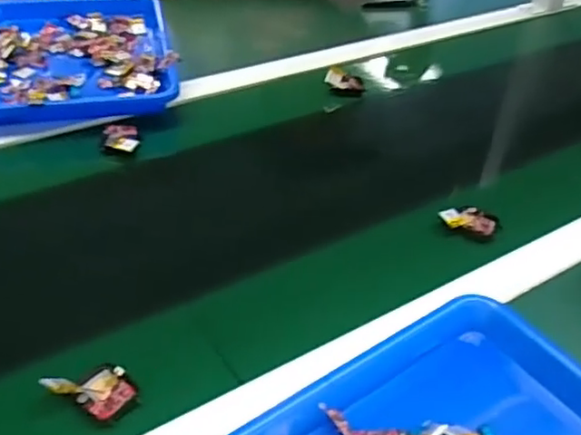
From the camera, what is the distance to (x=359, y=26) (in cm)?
101.3

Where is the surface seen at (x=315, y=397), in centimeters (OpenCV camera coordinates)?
(1.7, 12.0, 41.5)

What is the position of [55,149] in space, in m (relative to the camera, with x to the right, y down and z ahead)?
(-0.248, -0.072, 0.670)

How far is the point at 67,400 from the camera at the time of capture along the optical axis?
1.411ft

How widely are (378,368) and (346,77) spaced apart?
1.503 feet

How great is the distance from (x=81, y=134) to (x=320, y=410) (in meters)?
0.42

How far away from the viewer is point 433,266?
0.60 m

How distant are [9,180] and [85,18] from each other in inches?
12.61

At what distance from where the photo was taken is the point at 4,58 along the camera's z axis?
77.1cm

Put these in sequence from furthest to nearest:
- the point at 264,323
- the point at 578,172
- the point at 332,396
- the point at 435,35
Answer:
1. the point at 435,35
2. the point at 578,172
3. the point at 264,323
4. the point at 332,396

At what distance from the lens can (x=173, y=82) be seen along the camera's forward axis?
2.366ft

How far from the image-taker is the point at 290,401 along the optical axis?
41.0cm

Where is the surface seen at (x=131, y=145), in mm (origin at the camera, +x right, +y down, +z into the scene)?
(-167, -76, 660)

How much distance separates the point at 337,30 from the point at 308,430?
73.0cm

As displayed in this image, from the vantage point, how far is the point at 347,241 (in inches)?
23.82

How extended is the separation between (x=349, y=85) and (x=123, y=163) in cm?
30.9

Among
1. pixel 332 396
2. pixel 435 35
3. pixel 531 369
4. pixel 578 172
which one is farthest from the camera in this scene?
pixel 435 35

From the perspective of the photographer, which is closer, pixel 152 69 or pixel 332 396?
pixel 332 396

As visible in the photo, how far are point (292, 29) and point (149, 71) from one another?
11.63 inches

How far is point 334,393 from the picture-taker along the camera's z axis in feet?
1.39

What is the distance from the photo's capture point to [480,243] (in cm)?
59.7

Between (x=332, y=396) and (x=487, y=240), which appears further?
(x=487, y=240)

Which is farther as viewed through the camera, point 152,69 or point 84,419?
point 152,69
